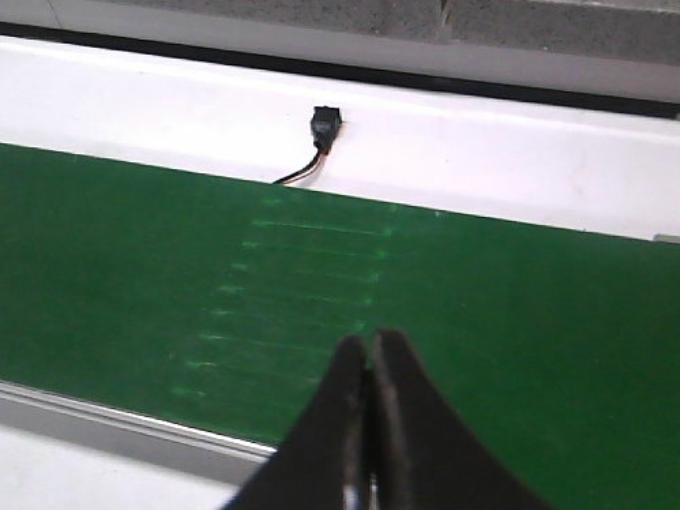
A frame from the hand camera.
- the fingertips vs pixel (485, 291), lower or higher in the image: lower
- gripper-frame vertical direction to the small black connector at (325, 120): down
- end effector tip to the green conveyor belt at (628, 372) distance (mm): 224
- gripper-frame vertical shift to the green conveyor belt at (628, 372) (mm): down: 106
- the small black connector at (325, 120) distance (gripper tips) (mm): 400
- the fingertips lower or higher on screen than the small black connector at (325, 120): lower
